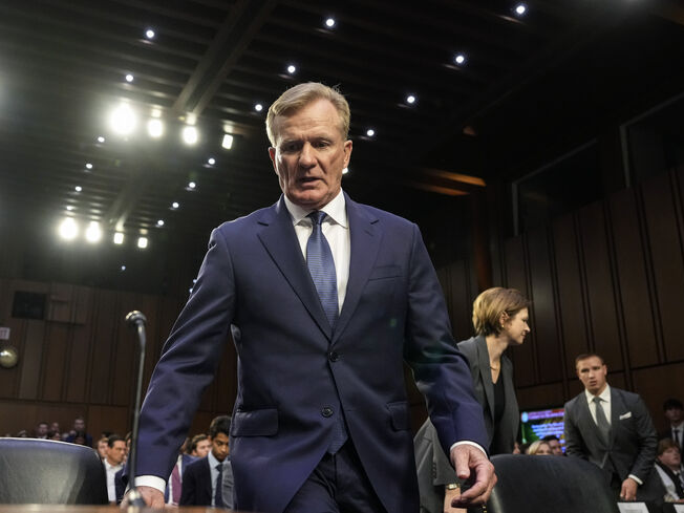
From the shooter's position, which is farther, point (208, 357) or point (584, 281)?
point (584, 281)

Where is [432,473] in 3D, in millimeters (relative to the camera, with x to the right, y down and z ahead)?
(375, 898, 2986)

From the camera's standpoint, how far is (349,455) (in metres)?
1.39

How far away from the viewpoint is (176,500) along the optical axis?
6693 millimetres

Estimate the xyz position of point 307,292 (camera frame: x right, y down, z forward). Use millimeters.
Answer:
(-71, 74, 1503)

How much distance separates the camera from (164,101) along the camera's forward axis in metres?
10.3

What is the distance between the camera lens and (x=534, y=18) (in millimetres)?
8400

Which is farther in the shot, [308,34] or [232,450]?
[308,34]

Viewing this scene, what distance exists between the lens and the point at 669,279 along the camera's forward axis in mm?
9159

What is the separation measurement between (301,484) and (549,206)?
11.0 metres

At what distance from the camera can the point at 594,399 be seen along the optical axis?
5035 millimetres

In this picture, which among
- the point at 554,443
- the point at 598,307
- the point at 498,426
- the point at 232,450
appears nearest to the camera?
the point at 232,450

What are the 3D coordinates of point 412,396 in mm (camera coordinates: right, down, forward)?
(1323, 2607, 13498)

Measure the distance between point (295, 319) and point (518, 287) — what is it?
34.4 ft

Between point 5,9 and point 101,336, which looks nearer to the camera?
point 5,9

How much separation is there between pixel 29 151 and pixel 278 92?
15.6ft

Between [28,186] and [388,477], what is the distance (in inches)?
534

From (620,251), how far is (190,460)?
6.33 m

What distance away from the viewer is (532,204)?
12.0 meters

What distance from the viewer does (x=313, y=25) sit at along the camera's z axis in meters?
8.47

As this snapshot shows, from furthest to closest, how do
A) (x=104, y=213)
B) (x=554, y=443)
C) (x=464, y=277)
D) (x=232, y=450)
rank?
(x=104, y=213), (x=464, y=277), (x=554, y=443), (x=232, y=450)

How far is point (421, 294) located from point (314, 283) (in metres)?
0.26

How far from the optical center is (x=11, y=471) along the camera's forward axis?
60.3 inches
